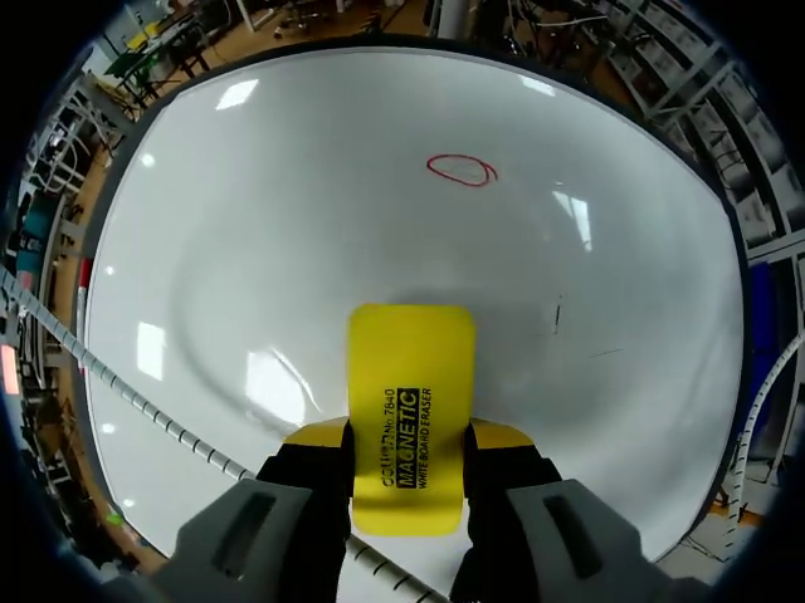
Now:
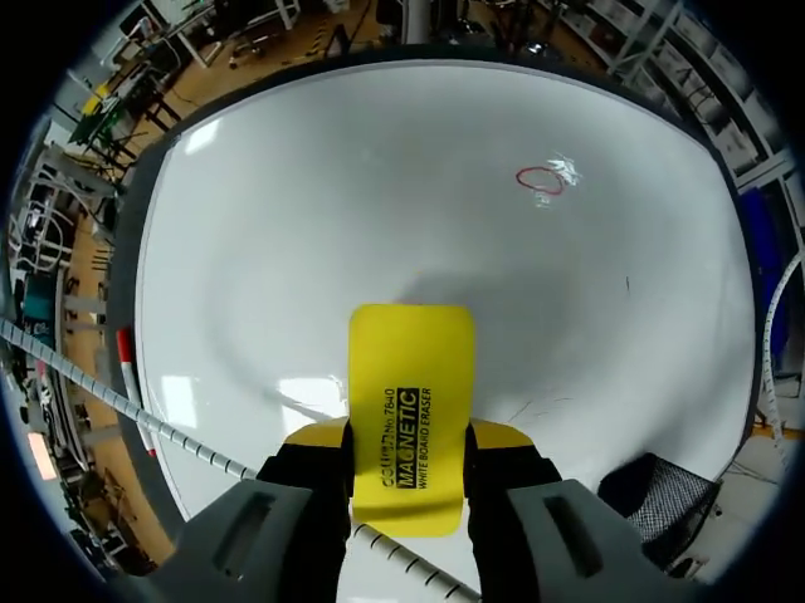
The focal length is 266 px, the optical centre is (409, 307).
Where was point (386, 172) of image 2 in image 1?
[292, 148]
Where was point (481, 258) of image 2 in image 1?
[345, 242]
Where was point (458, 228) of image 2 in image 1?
[333, 207]
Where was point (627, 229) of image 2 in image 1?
[575, 246]
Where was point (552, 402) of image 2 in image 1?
hidden
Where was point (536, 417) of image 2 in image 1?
hidden
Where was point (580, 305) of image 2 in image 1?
hidden
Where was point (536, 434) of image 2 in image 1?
hidden
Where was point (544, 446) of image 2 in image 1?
hidden
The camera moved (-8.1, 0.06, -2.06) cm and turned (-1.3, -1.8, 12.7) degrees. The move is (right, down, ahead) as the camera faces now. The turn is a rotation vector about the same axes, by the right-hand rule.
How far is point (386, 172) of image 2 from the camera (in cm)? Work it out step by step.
Match in image 1: (292, 148)
Lens distortion: too large to triangulate
Depth ≈ 16.4 cm
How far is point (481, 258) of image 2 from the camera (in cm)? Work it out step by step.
Match in image 1: (345, 242)
Lens distortion: small
With the camera's turn undone = (345, 242) rotated by (1.3, 1.8, -12.7) degrees = (340, 251)
Shift in x = 340 - 481 = -141 px
Pixels from centre = 340 - 409 = -69 px
Depth = (focal length * move right - pixels from centre * move ahead) / shift = (266 * (-8.1) - (-69) * (-2.06)) / (-141) = (-2154.6 - 142.14) / (-141) = -2296.74 / (-141) = 16.3 cm
